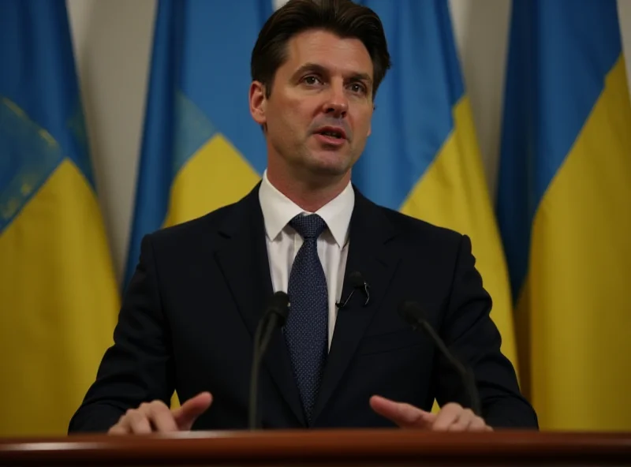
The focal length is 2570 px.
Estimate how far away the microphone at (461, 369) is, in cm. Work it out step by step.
Edge pixels: (402, 304), (480, 410)
Real span across the line of sight ≈ 15.5 cm
Span in the image = √((480 - 402)² + (410 - 304)²) = 132 px
Depth = focal length × real span / span in the image = 2570 × 15.5 / 132 = 301.8 cm
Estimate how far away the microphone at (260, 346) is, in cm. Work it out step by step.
Edge pixels: (284, 292), (248, 426)
Real span across the line of sight ≈ 16.3 cm
Span in the image = √((284 - 248)² + (426 - 292)²) = 139 px
Depth = focal length × real span / span in the image = 2570 × 16.3 / 139 = 301.4 cm
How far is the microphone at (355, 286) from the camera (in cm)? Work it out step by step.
Edge pixels: (358, 272), (338, 308)
Real span across the line of sight ≈ 5.2 cm
Span in the image = √((358 - 338)² + (308 - 272)²) = 41 px
Depth = focal length × real span / span in the image = 2570 × 5.2 / 41 = 326.0 cm
